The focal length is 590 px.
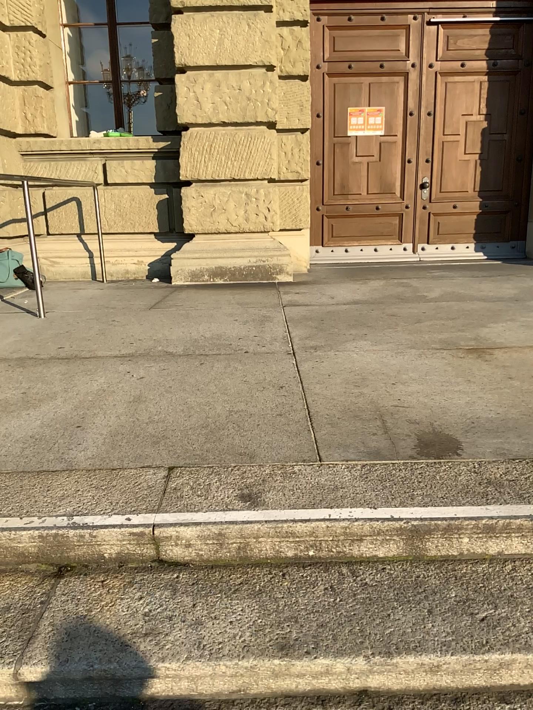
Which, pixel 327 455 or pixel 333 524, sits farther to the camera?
pixel 327 455

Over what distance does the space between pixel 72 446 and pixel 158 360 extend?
1076mm

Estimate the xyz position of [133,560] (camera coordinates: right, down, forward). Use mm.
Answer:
(-357, 576, 1589)

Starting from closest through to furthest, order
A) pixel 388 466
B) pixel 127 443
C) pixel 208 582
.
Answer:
pixel 208 582
pixel 388 466
pixel 127 443

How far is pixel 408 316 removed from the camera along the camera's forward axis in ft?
12.8

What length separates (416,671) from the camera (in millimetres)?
1321

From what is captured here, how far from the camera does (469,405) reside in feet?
7.56

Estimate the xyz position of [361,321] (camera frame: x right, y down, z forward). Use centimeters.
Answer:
(62, -17, 381)

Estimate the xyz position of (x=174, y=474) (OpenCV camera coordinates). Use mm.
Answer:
(-276, 388, 1794)

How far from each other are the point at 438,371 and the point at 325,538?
1392 mm

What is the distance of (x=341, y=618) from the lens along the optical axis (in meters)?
1.37

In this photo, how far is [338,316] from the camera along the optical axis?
13.1ft

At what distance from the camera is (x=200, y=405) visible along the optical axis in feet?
7.81

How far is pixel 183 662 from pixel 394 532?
2.04 ft

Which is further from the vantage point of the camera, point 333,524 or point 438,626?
point 333,524

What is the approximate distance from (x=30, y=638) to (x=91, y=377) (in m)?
1.57

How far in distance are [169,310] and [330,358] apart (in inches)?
67.2

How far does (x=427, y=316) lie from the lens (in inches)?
153

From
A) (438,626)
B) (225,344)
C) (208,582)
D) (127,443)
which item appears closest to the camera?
(438,626)

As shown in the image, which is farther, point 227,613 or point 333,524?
point 333,524

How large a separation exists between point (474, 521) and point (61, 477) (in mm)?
1202

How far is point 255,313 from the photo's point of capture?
13.6ft

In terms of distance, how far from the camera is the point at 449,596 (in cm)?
143
